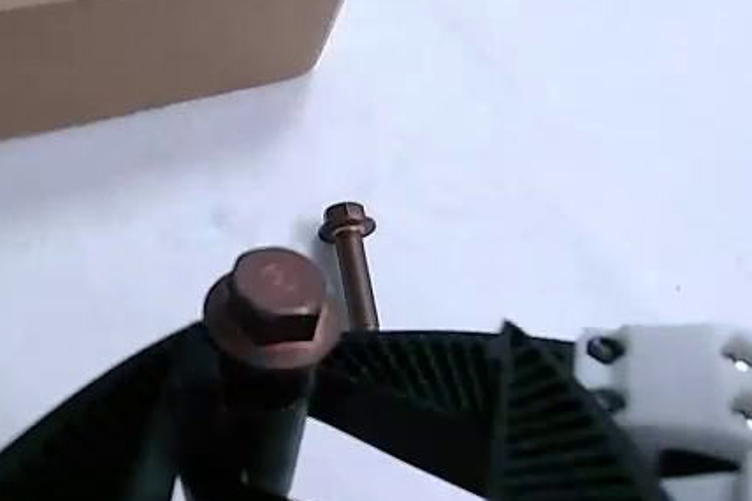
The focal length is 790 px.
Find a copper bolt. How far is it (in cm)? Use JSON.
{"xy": [271, 315], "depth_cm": 10.8}
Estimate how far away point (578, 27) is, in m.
0.37
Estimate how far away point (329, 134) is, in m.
0.31
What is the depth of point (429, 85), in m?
0.34
